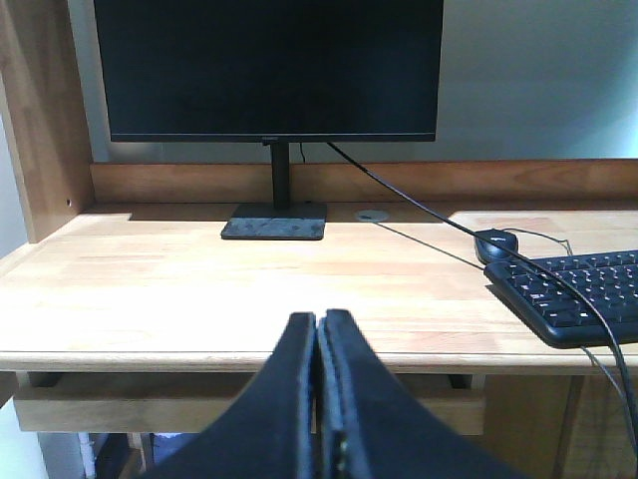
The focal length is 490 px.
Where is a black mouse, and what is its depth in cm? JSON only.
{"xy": [495, 244], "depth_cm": 67.4}
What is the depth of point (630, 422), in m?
0.49
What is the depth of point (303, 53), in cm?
77.4
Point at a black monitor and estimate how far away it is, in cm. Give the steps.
Location: (269, 65)
Endpoints: (109, 119), (436, 119)
Size in pixels = 436 - 109 = 327 px
Real size ≈ 52.9 cm
Distance = focal length · real size / size in pixels = 490 · 52.9 / 327 = 79.3 cm
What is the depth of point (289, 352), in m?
0.09
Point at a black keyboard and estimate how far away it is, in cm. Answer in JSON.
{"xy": [573, 294], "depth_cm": 56.8}
